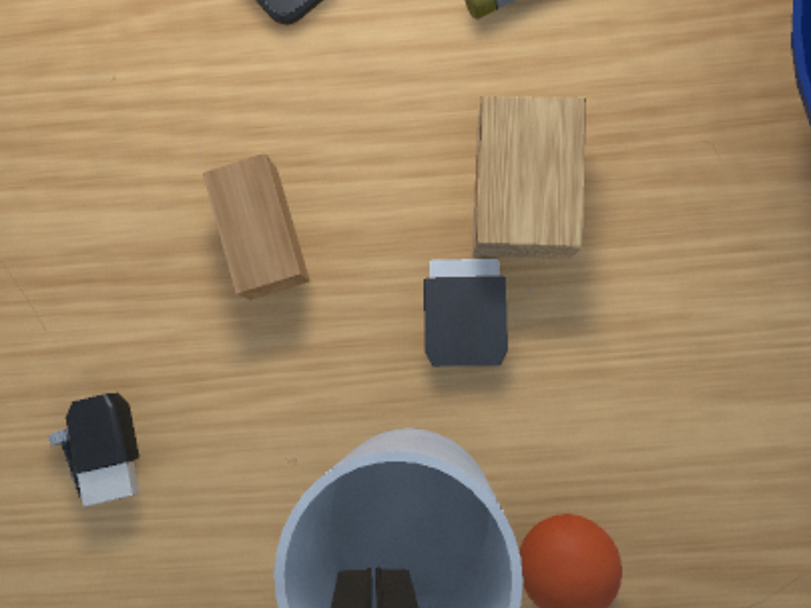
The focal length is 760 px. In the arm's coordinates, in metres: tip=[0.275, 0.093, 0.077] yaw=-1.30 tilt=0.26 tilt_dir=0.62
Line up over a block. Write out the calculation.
Block: at (255, 227)
Where the gripper would land: (406, 476)
Offset right in the picture ≈ -0.060 m
Offset up in the picture ≈ 0.106 m
Picture right, in the arm's axes = (cos(yaw), sin(yaw)) = (cos(-1.30), sin(-1.30)) = (0.267, -0.964)
Picture up, in the arm's axes = (-sin(yaw), cos(yaw)) = (0.964, 0.267)
Move = offset right × picture right + offset up × picture up = -0.060 × (0.267, -0.964) + 0.106 × (0.964, 0.267) = (0.086, 0.086) m
Goal = tip + move = (0.275, 0.093) + (0.086, 0.086) = (0.361, 0.179) m
Distance to move = √(0.086² + 0.086²) = 0.122 m
Lined up already (within 0.02 m)? 0.122 ≥ 0.02, so no
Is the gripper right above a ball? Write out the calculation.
Ball: at (571, 566)
Where the gripper would land: (406, 476)
Offset right in the picture ≈ 0.062 m
Offset up in the picture ≈ -0.029 m
Picture right, in the arm's axes = (cos(yaw), sin(yaw)) = (cos(-1.30), sin(-1.30)) = (0.267, -0.964)
Picture up, in the arm's axes = (-sin(yaw), cos(yaw)) = (0.964, 0.267)
Move = offset right × picture right + offset up × picture up = 0.062 × (0.267, -0.964) + (-0.029) × (0.964, 0.267) = (-0.011, -0.068) m
Goal = tip + move = (0.275, 0.093) + (-0.011, -0.068) = (0.264, 0.025) m
Distance to move = √((-0.011)² + (-0.068)²) = 0.069 m
Lined up (within 0.02 m)? 0.069 ≥ 0.02, so no
